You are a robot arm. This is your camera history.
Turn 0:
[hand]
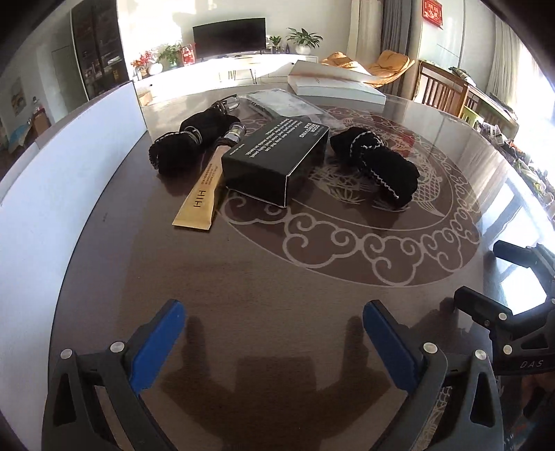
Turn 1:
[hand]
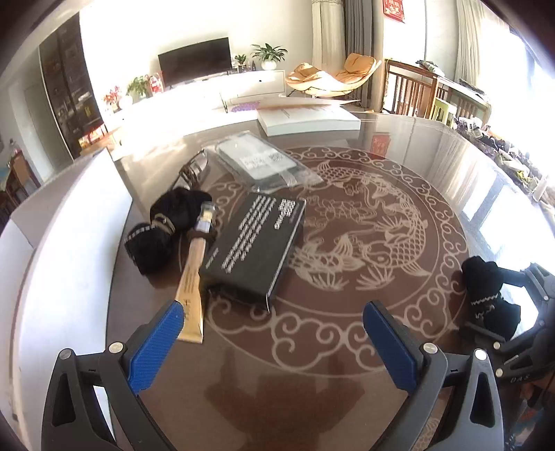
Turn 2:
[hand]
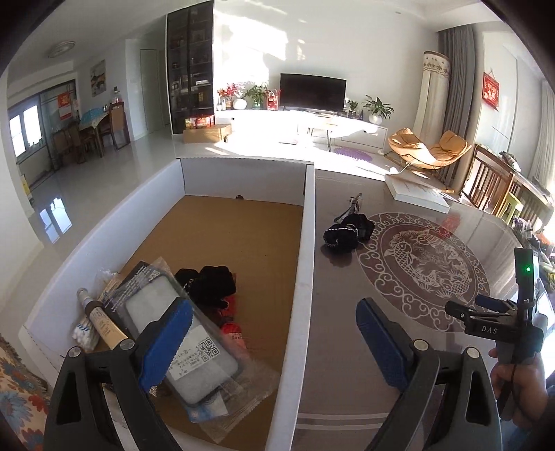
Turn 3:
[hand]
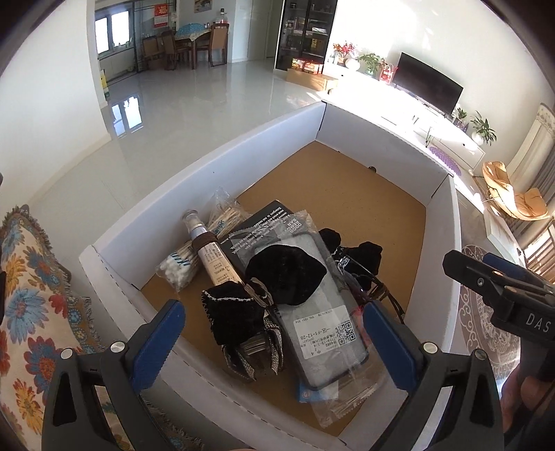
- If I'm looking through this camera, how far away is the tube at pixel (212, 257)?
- 22 centimeters
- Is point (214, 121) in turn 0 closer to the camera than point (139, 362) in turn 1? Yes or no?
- no
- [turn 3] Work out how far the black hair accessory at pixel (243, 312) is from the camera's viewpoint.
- 17 centimeters
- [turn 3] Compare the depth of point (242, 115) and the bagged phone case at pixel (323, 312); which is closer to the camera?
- the bagged phone case at pixel (323, 312)
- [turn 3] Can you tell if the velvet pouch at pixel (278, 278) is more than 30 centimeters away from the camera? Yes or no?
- no
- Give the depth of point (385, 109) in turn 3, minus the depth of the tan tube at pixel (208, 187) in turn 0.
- 187 centimeters
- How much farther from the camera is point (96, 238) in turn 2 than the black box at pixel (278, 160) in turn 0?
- 10 centimeters
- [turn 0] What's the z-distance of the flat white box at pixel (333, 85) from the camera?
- 35 centimeters
